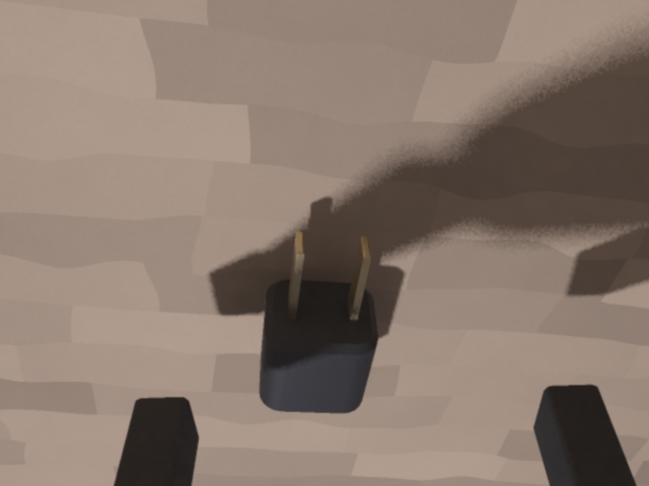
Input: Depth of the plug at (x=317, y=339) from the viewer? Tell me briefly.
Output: I'd say 5.3 inches.
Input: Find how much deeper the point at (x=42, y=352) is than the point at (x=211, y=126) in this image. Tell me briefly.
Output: Just about 1.6 inches.
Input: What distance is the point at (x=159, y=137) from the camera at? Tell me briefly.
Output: About 4.8 inches from the camera.
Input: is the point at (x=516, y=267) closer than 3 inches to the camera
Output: No
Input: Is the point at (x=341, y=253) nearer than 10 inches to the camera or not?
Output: Yes
